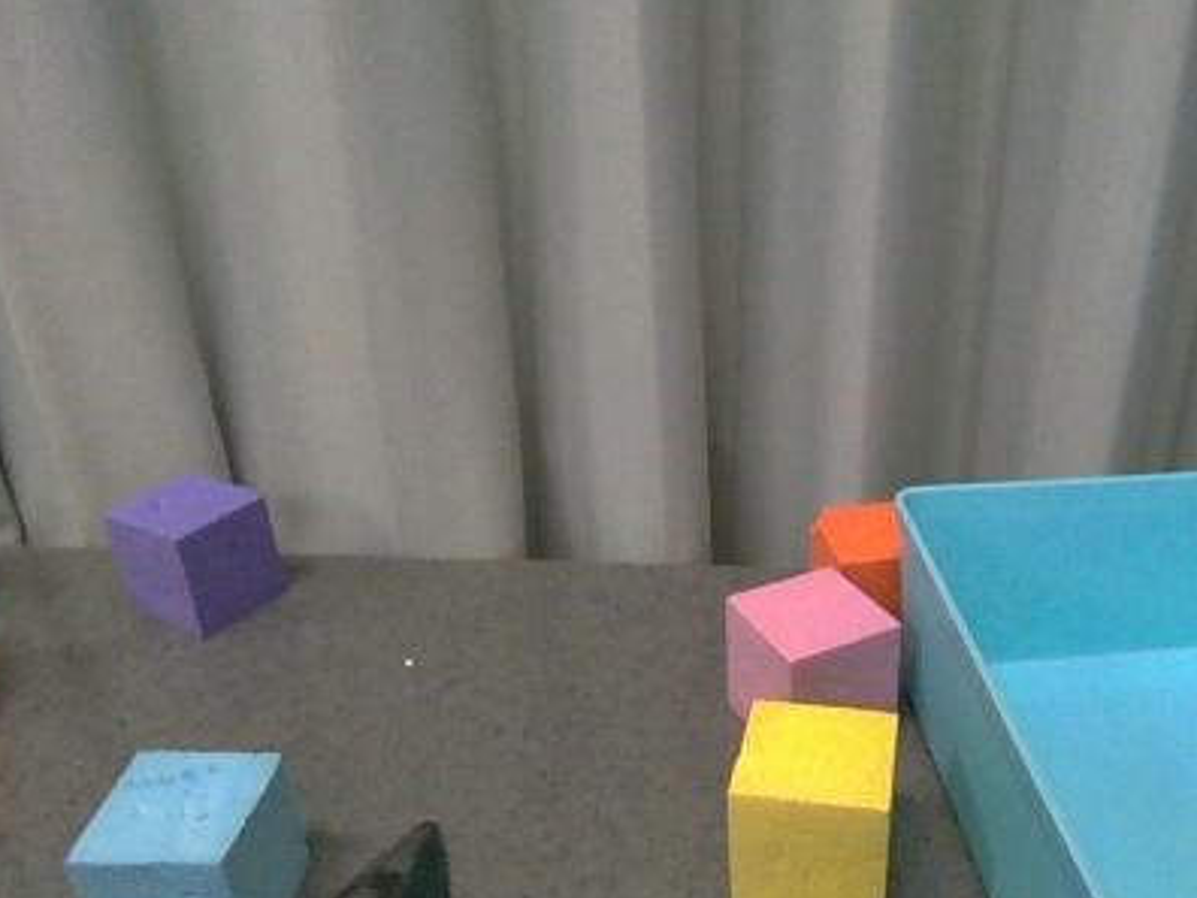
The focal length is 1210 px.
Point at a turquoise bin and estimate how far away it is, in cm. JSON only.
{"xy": [1174, 669], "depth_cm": 61.7}
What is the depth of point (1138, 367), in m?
0.663
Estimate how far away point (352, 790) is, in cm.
53.6
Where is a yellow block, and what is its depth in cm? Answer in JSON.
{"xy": [811, 796], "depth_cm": 42.8}
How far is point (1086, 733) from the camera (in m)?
0.568
